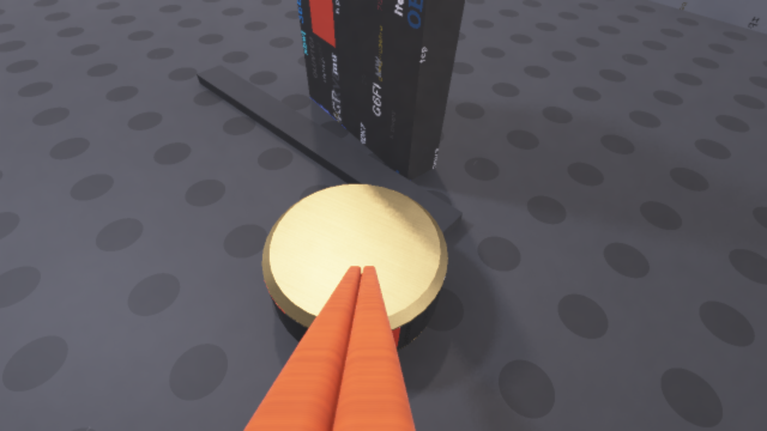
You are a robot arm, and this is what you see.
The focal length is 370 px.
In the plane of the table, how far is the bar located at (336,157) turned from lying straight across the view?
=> approximately 42 degrees
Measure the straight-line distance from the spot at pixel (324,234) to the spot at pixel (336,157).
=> approximately 90 mm
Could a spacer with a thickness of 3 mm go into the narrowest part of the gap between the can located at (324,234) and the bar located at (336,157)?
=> yep
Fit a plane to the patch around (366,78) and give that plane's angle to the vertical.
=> approximately 0 degrees
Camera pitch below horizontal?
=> approximately 49 degrees
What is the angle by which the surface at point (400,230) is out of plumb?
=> approximately 90 degrees
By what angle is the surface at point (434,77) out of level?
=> approximately 90 degrees
